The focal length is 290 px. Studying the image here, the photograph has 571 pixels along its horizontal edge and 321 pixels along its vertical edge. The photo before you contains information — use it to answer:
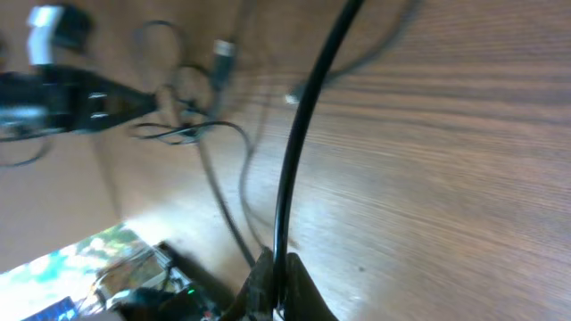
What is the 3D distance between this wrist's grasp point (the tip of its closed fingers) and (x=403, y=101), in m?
0.139

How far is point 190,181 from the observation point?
1.482ft

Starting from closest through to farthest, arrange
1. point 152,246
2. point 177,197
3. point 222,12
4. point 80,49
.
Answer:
point 222,12
point 80,49
point 177,197
point 152,246

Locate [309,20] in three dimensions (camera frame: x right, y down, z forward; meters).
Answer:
(0.019, -0.103, 0.214)

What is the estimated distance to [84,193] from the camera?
0.844 m

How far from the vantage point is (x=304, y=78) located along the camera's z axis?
234mm

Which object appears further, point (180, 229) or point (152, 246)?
point (152, 246)

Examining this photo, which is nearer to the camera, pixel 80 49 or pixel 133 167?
pixel 80 49

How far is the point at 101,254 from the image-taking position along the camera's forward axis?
93.67 inches

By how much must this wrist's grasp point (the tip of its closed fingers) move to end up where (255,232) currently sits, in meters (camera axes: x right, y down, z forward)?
(-0.034, 0.057, 0.270)

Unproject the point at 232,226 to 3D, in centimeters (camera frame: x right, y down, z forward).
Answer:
(-7.0, 9.4, 40.2)

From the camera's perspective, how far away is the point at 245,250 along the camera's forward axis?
39.7 cm

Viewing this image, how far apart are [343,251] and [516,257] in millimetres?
131

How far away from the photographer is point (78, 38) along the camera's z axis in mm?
304

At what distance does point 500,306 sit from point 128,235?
280.2 centimetres

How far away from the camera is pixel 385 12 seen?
0.576ft

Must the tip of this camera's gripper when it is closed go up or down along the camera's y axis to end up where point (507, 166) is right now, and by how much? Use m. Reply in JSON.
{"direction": "up", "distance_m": 0.031}

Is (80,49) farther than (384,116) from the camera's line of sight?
Yes

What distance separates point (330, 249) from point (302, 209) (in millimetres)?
46

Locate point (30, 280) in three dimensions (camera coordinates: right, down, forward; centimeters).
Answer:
(-183.6, 88.2, 209.0)

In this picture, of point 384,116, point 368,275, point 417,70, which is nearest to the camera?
point 417,70

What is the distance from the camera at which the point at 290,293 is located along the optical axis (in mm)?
66

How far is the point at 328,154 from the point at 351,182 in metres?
0.029

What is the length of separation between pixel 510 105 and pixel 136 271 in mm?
2609

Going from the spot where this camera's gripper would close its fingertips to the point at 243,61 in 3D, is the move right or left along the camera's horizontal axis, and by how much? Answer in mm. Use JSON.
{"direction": "left", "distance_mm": 38}

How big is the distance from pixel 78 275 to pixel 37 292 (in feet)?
0.831

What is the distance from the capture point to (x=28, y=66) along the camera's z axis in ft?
2.214
